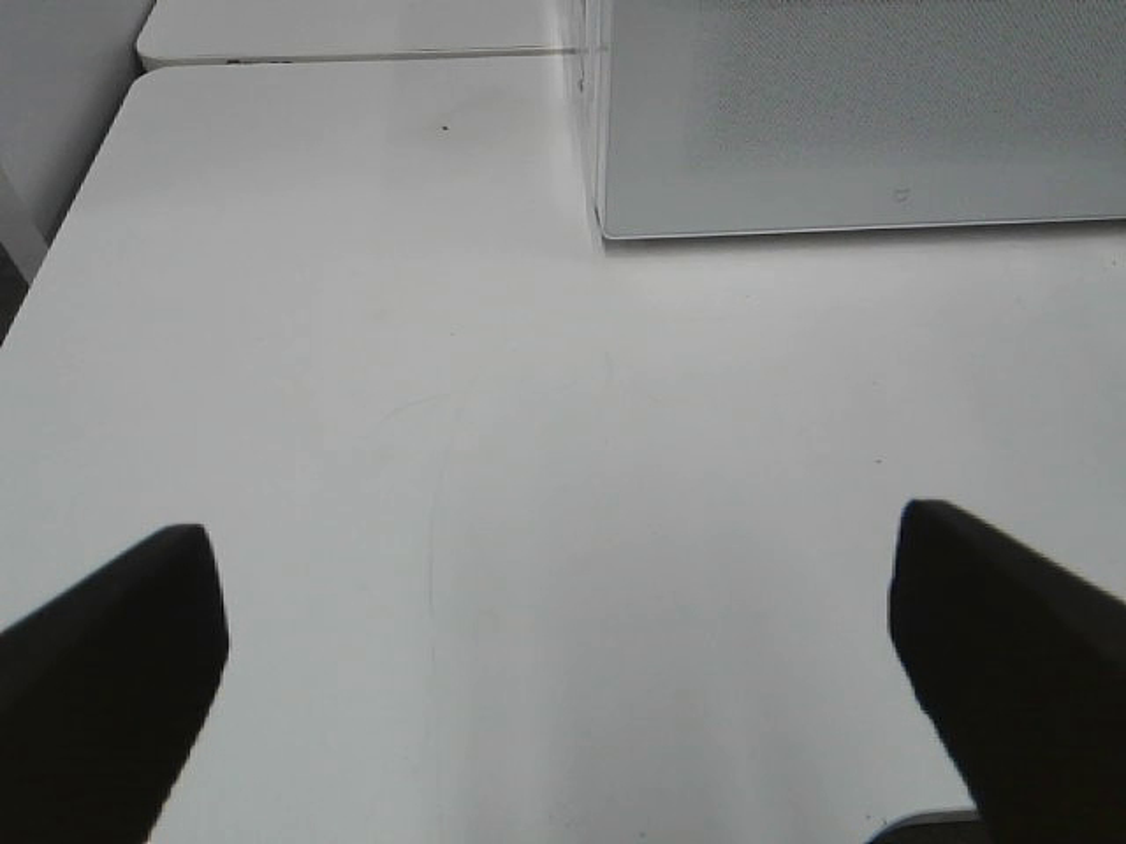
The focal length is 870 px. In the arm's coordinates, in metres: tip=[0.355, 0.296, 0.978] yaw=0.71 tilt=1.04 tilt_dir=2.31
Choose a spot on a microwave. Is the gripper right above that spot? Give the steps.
Microwave: pixel (741, 115)
Where the gripper would land: below the image
Offset right in the image ≈ 0.098 m
Offset up in the image ≈ 0.370 m
Image right, in the arm's axes = (cos(yaw), sin(yaw)) = (cos(0.71), sin(0.71)) = (0.758, 0.652)
Image up, in the arm's axes = (-sin(yaw), cos(yaw)) = (-0.652, 0.758)
Move = offset right × image right + offset up × image up = 0.098 × (0.758, 0.652) + 0.370 × (-0.652, 0.758) = (-0.167, 0.344) m
Target = tip + move = (0.355, 0.296) + (-0.167, 0.344) = (0.188, 0.640) m
Length of the move = √((-0.167)² + 0.344²) = 0.382 m
Lined up (within 0.02 m)? 0.382 ≥ 0.02, so no
